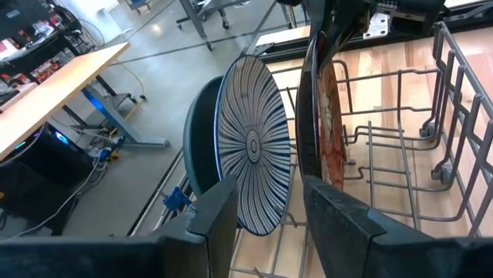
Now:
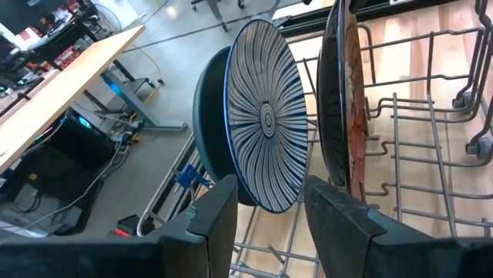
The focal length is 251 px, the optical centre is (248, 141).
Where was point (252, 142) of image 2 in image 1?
[239, 167]
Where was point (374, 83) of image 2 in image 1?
[351, 112]
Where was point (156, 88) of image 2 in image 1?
[138, 103]
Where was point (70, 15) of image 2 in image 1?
[52, 28]
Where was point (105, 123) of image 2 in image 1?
[83, 138]
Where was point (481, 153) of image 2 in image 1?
[443, 178]
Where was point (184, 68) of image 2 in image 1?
[168, 84]
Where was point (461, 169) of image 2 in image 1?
[427, 194]
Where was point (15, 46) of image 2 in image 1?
out of view
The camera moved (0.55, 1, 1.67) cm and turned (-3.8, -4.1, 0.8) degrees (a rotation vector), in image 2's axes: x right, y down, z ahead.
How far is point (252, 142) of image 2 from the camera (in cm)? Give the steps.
Same point in image 1: (239, 167)
Lens distortion: small
Corrected for the turn = (239, 167) rotated by (3.8, 4.1, -0.8) degrees = (257, 150)
Shift in y = 150 - 142 = 8 px, too small to triangulate
Depth by eye ≈ 26.2 cm
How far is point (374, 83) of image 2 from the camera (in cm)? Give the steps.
Same point in image 1: (351, 112)
Lens distortion: small
Corrected for the turn = (351, 112) rotated by (3.8, 4.1, -0.8) degrees = (373, 92)
Shift in y = 92 - 83 = 9 px, too small to triangulate
Depth by eye ≈ 37.4 cm
